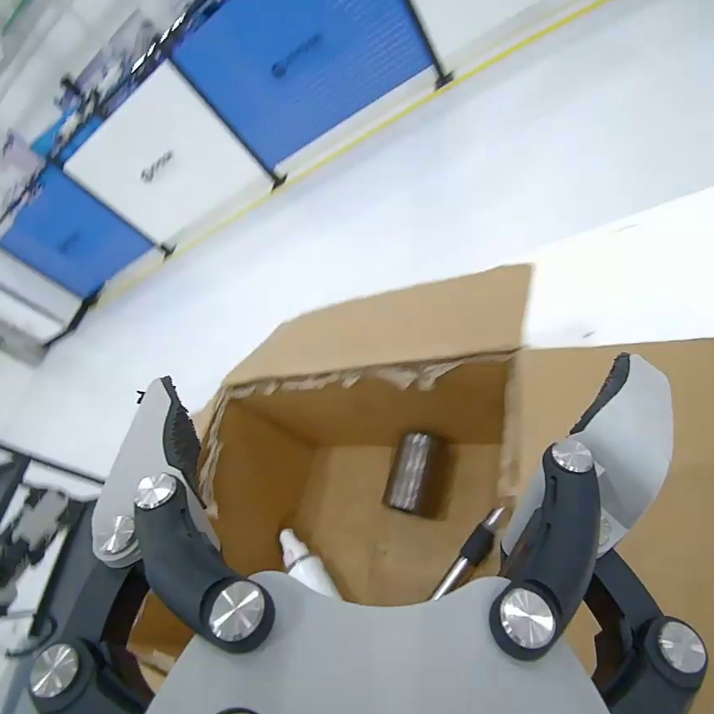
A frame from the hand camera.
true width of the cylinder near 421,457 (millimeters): 55
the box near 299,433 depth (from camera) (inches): 18.3
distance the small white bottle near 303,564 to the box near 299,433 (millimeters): 136
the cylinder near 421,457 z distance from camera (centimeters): 38.2
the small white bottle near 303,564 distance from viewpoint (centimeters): 40.2
